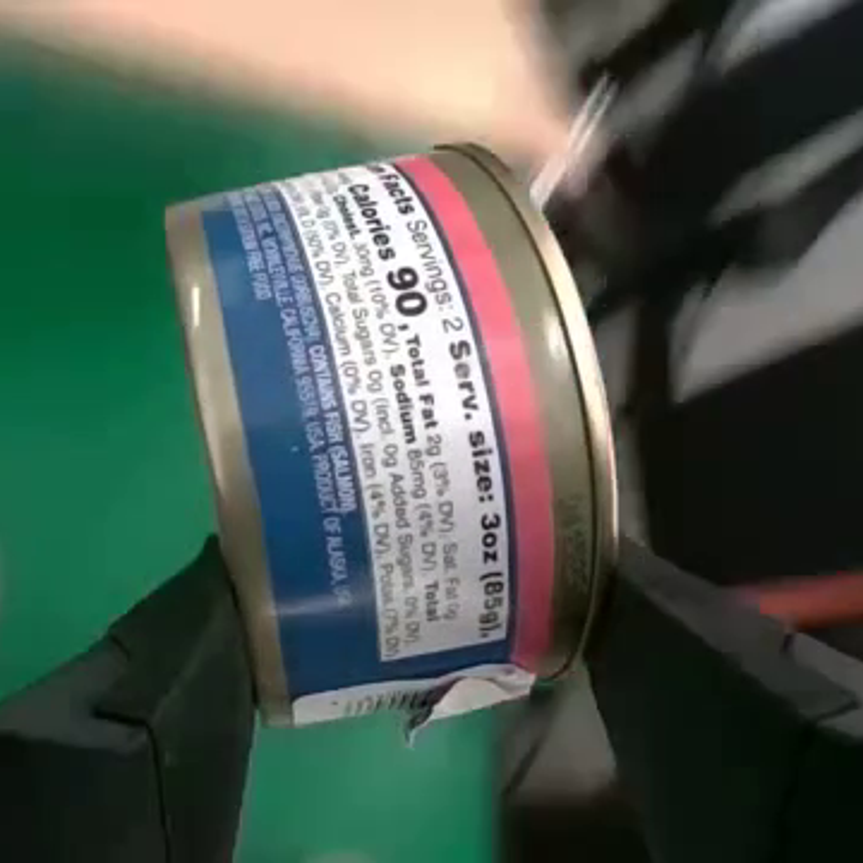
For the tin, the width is 4 cm.
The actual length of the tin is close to 7 cm.
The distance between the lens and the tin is 8 cm.
